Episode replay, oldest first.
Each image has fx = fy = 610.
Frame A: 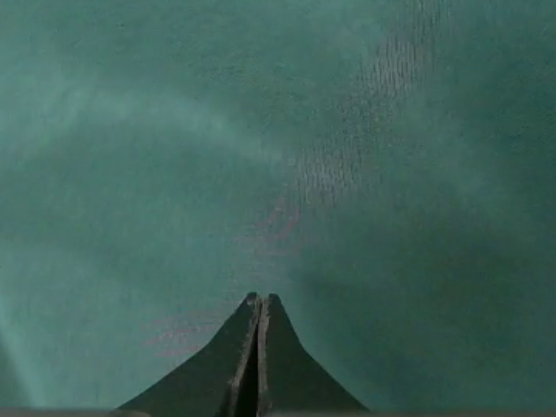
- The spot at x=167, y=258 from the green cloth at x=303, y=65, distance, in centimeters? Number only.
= 8.0
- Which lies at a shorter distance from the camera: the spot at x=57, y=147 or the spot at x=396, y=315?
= spot at x=396, y=315
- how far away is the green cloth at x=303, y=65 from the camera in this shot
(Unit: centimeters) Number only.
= 16.4
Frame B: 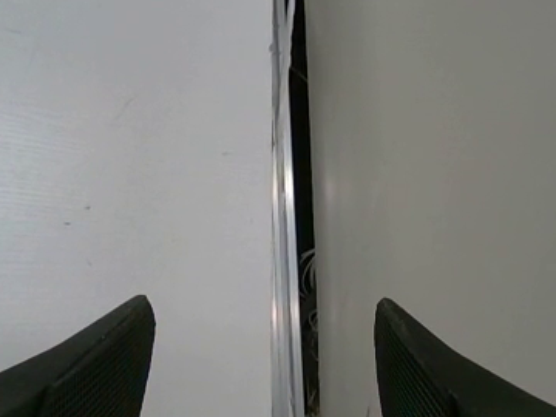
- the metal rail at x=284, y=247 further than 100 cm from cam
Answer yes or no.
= No
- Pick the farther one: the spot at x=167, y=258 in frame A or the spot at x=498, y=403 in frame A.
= spot at x=167, y=258 in frame A
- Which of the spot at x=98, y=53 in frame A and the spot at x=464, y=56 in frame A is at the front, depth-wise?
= spot at x=464, y=56 in frame A
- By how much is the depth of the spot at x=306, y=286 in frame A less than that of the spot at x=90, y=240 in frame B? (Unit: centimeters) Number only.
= 34.1
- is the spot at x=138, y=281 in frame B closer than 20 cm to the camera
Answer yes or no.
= No
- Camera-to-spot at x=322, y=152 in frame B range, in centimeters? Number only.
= 65.4
